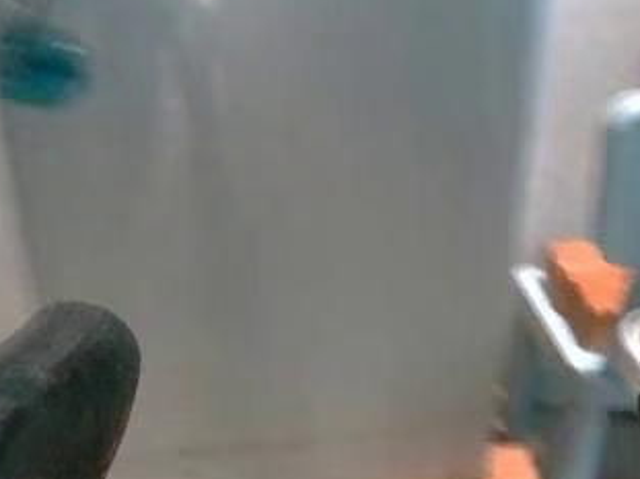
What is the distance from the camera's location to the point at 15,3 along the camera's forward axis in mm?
623

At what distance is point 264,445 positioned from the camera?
2.680 feet

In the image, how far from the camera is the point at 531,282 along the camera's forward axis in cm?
109.5

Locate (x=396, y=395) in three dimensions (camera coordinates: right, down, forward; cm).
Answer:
(7.6, 15.7, 81.9)

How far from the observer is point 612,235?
33.28 inches

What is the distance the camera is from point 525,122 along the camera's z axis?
718 millimetres

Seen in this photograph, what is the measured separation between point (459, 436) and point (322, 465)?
146 mm

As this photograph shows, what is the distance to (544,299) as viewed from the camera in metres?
1.07

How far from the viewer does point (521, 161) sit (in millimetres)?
735

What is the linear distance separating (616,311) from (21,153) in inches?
25.67

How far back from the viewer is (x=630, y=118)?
2.586ft

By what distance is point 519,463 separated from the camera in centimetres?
92.4

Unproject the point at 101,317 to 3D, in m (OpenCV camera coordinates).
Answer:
(-0.027, 0.010, 0.100)

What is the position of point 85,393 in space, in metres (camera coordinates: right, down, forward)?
(-0.024, 0.016, 0.084)

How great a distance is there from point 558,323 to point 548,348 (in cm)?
3.3
